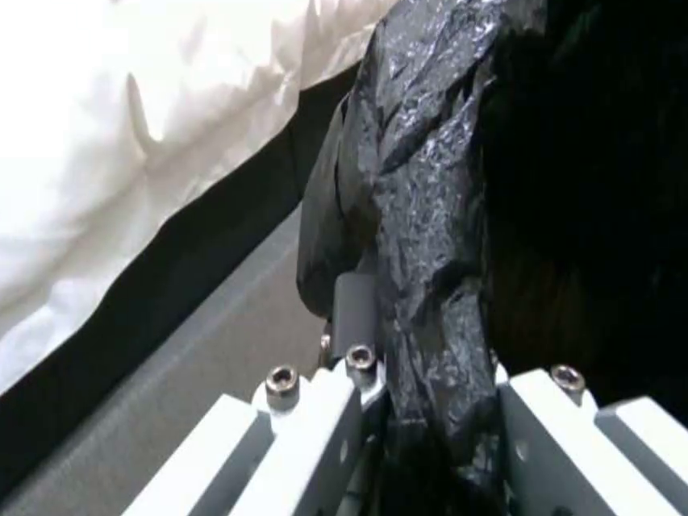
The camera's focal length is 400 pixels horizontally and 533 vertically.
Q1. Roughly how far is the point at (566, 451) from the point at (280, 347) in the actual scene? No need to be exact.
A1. 47 cm

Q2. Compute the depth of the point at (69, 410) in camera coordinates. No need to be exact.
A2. 31 cm

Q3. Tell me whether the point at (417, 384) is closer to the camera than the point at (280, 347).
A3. yes

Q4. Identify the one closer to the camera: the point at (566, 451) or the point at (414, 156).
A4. the point at (566, 451)

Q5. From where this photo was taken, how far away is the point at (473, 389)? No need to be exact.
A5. 8 cm

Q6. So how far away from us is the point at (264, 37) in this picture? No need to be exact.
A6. 38 cm

